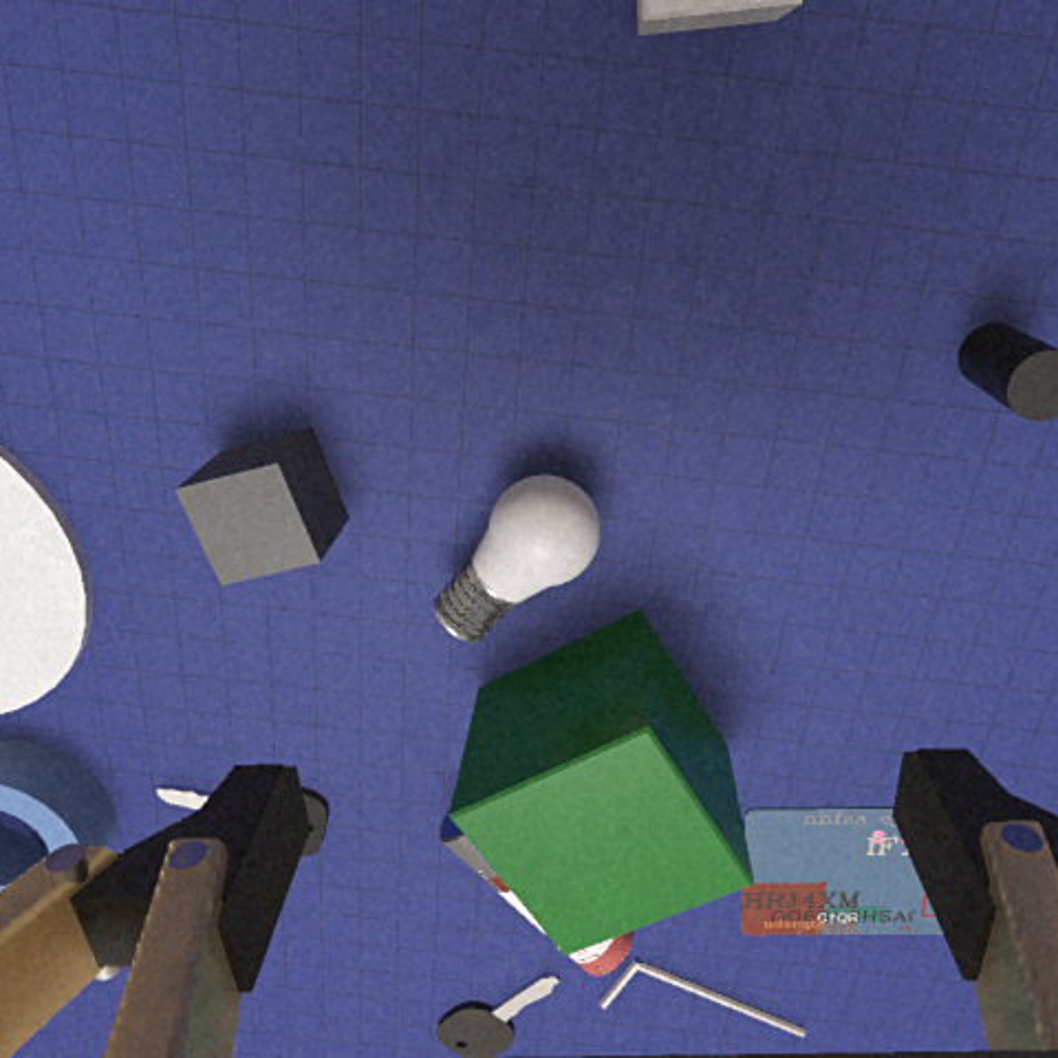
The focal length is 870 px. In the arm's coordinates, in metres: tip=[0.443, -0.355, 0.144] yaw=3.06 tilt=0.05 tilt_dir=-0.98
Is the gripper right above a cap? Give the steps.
Cap: pixel (1021, 371)
Going straight down, the gripper lands at: (602, 491)
Error right in the picture ≈ 0.088 m
Error up in the picture ≈ 0.036 m
Picture right, in the arm's axes = (cos(yaw), sin(yaw)) = (cos(3.06), sin(3.06)) = (-0.997, 0.082)
Picture up, in the arm's axes = (-sin(yaw), cos(yaw)) = (-0.082, -0.997)
Move = error right * picture right + error up * picture up = 0.088 * (-0.997, 0.082) + 0.036 * (-0.082, -0.997) = (-0.091, -0.029) m
Goal = tip + move = (0.443, -0.355) + (-0.091, -0.029) = (0.352, -0.384) m
Length of the move = sqrt((-0.091)^2 + (-0.029)^2) = 0.096 m
Lined up (within 0.02 m)? 0.096 >= 0.02, so no
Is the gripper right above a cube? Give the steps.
Cube: pixel (600, 787)
Going straight down, the gripper lands at: (602, 491)
Error right in the picture ≈ -0.001 m
Error up in the picture ≈ -0.052 m
Picture right, in the arm's axes = (cos(yaw), sin(yaw)) = (cos(3.06), sin(3.06)) = (-0.997, 0.082)
Picture up, in the arm's axes = (-sin(yaw), cos(yaw)) = (-0.082, -0.997)
Move = error right * picture right + error up * picture up = -0.001 * (-0.997, 0.082) + (-0.052) * (-0.082, -0.997) = (0.005, 0.052) m
Goal = tip + move = (0.443, -0.355) + (0.005, 0.052) = (0.448, -0.303) m
Length of the move = sqrt(0.005^2 + 0.052^2) = 0.052 m
Lined up (within 0.02 m)? 0.052 >= 0.02, so no
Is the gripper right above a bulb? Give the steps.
Bulb: pixel (521, 554)
Going straight down, the gripper lands at: (602, 491)
Error right in the picture ≈ -0.019 m
Error up in the picture ≈ -0.006 m
Picture right, in the arm's axes = (cos(yaw), sin(yaw)) = (cos(3.06), sin(3.06)) = (-0.997, 0.082)
Picture up, in the arm's axes = (-sin(yaw), cos(yaw)) = (-0.082, -0.997)
Move = error right * picture right + error up * picture up = -0.019 * (-0.997, 0.082) + (-0.006) * (-0.082, -0.997) = (0.019, 0.004) m
Goal = tip + move = (0.443, -0.355) + (0.019, 0.004) = (0.462, -0.351) m
Length of the move = sqrt(0.019^2 + 0.004^2) = 0.019 m
Lined up (within 0.02 m)? 0.019 < 0.02, so yes
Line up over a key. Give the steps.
Key: pixel (490, 1021)
Going straight down, the gripper lands at: (602, 491)
Error right in the picture ≈ -0.045 m
Error up in the picture ≈ -0.203 m
Picture right, in the arm's axes = (cos(yaw), sin(yaw)) = (cos(3.06), sin(3.06)) = (-0.997, 0.082)
Picture up, in the arm's axes = (-sin(yaw), cos(yaw)) = (-0.082, -0.997)
Move = error right * picture right + error up * picture up = -0.045 * (-0.997, 0.082) + (-0.203) * (-0.082, -0.997) = (0.062, 0.199) m
Goal = tip + move = (0.443, -0.355) + (0.062, 0.199) = (0.505, -0.156) m
Length of the move = sqrt(0.062^2 + 0.199^2) = 0.208 m
Lined up already (within 0.02 m)? 0.208 >= 0.02, so no
